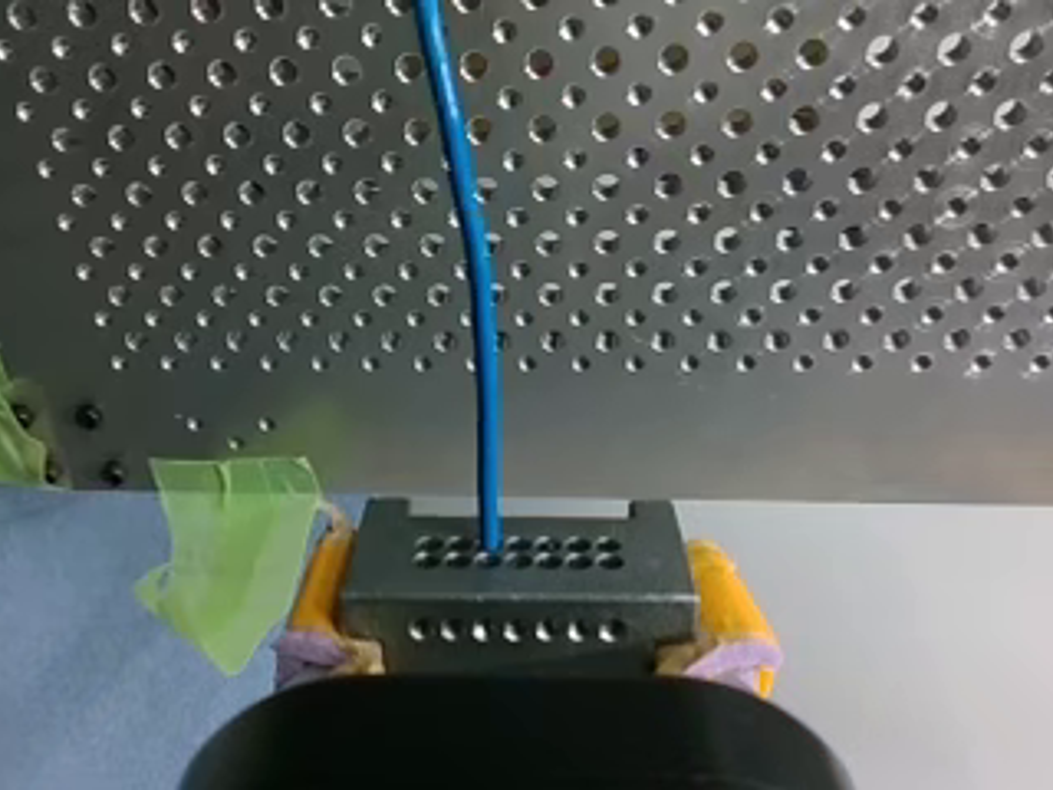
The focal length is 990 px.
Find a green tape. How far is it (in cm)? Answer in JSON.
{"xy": [238, 501], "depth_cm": 43.0}
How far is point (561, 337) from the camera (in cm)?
36.7
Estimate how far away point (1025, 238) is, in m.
0.32
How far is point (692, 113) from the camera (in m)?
0.31
